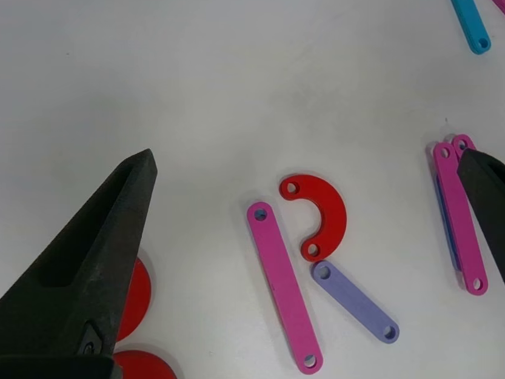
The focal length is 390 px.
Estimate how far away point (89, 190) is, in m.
0.28
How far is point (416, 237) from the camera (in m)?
0.33
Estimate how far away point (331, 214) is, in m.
0.31
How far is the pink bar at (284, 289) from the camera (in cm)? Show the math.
Physical size ≈ 13.2 cm
Opposite edges: (256, 203), (313, 373)
Apparent size = sqrt((313 - 256)^2 + (373 - 203)^2) = 179 px
Depth = focal length * physical size / apparent size = 390 * 13.2 / 179 = 28.8 cm
